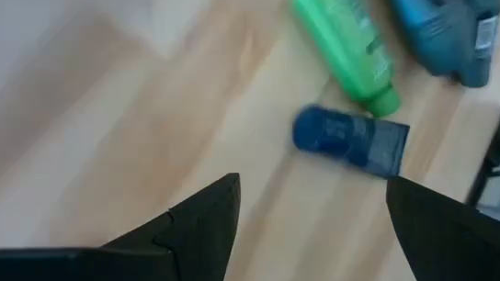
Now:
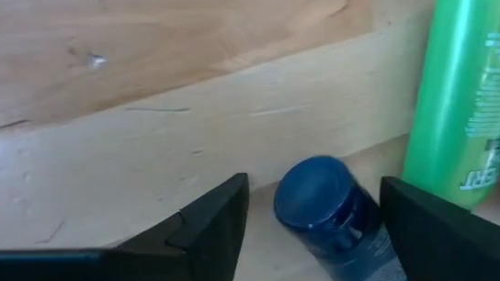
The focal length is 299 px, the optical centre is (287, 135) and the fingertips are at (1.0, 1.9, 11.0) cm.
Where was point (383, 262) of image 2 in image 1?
[371, 139]
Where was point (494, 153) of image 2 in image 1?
[378, 49]
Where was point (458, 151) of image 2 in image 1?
[359, 63]
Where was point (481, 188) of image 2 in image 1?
[385, 71]
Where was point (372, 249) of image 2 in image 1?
[358, 135]
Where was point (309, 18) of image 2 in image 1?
[243, 62]
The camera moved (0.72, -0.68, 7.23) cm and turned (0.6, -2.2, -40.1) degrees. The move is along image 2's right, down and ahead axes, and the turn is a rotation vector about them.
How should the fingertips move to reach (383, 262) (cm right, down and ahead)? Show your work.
In image 1: (371, 139)
Lens distortion: small
Without the rotation = (371, 139) rotated by (-0.6, 2.2, 40.1) degrees = (359, 200)
Shift in y = 200 − 262 = -62 px
Pixels from centre = 200 − 135 = 65 px
Depth = (focal length × move down − pixels from centre × move ahead) ÷ shift = (299 × (-0.68) − 65 × 7.23) ÷ (-62) = (-203.32 − 469.95) ÷ (-62) = -673.27 ÷ (-62) = 10.9 cm
Right of the camera = (x − centre x) × depth ÷ focal length = (383 − 287) × 10.9 ÷ 299 = 3.5 cm
Down from the camera = (y − centre y) × depth ÷ focal length = (262 − 135) × 10.9 ÷ 299 = 4.6 cm
From the fingertips = (right, down, depth) − fingertips = (3.5, 4.6, 10.9) − (1.0, 1.9, 11.0) = (2.5, 2.7, -0.1) cm
Between the fingers? no
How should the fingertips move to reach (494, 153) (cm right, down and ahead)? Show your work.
In image 1: (378, 49)
Lens distortion: small
Without the rotation = (378, 49) rotated by (-0.6, 2.2, 40.1) degrees = (423, 135)
Shift in x = 423 − 494 = -71 px
Pixels from centre = 423 − 287 = 136 px
Depth = (focal length × move right − pixels from centre × move ahead) ÷ shift = (299 × 0.72 − 136 × 7.23) ÷ (-71) = (215.28 − 983.28) ÷ (-71) = -768 ÷ (-71) = 10.8 cm
Right of the camera = (x − centre x) × depth ÷ focal length = (494 − 287) × 10.8 ÷ 299 = 7.5 cm
Down from the camera = (y − centre y) × depth ÷ focal length = (153 − 135) × 10.8 ÷ 299 = 0.7 cm
From the fingertips = (right, down, depth) − fingertips = (7.5, 0.7, 10.8) − (1.0, 1.9, 11.0) = (6.5, -1.2, -0.2) cm
Between the fingers? no
